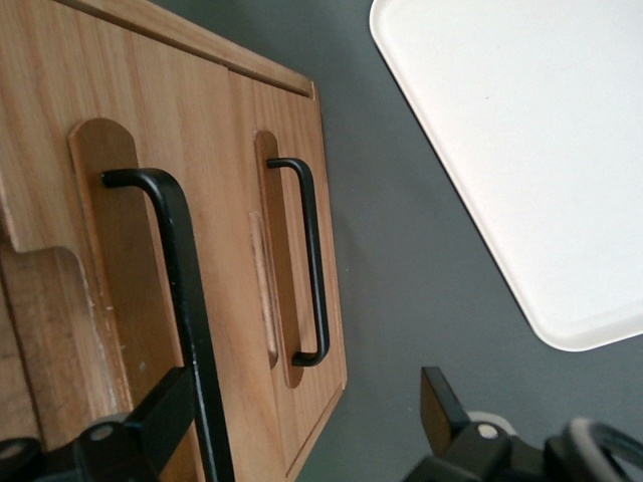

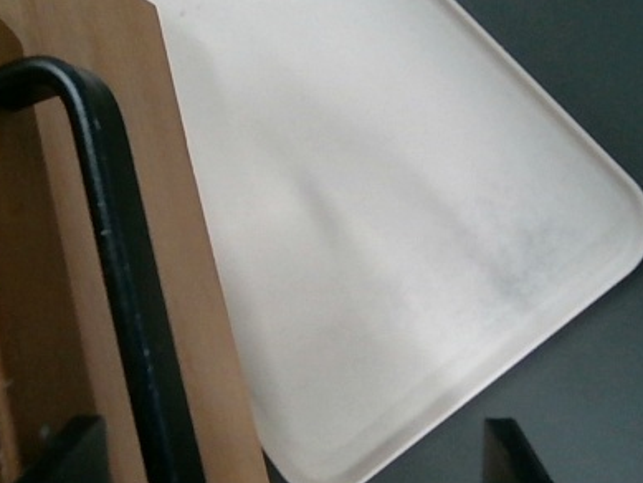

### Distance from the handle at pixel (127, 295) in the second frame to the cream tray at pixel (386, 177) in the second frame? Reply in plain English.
From the cream tray at pixel (386, 177) in the second frame to the handle at pixel (127, 295) in the second frame it is 256 mm.

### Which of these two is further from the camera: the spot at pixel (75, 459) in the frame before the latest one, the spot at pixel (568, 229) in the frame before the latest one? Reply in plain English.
Between the spot at pixel (75, 459) in the frame before the latest one and the spot at pixel (568, 229) in the frame before the latest one, the greater distance from the camera belongs to the spot at pixel (568, 229) in the frame before the latest one.

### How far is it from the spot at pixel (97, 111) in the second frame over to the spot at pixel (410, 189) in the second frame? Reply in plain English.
distance from the spot at pixel (97, 111) in the second frame to the spot at pixel (410, 189) in the second frame is roughly 250 mm

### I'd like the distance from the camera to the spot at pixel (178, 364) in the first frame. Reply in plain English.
Looking through the camera, the spot at pixel (178, 364) in the first frame is about 196 mm away.

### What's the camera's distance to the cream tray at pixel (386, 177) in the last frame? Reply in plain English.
The distance from the camera to the cream tray at pixel (386, 177) in the last frame is 389 mm.

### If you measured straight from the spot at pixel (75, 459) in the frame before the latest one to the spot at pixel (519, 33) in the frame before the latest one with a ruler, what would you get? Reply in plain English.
From the spot at pixel (75, 459) in the frame before the latest one to the spot at pixel (519, 33) in the frame before the latest one it is 405 mm.

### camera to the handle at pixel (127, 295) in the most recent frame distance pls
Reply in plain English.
The camera is separated from the handle at pixel (127, 295) in the most recent frame by 154 mm.

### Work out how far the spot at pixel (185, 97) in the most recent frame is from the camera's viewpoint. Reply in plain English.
The scene depth at the spot at pixel (185, 97) in the most recent frame is 435 mm.

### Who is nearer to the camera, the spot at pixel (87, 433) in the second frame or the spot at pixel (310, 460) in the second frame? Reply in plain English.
Of the spot at pixel (310, 460) in the second frame and the spot at pixel (87, 433) in the second frame, the one nearer the lens is the spot at pixel (87, 433) in the second frame.

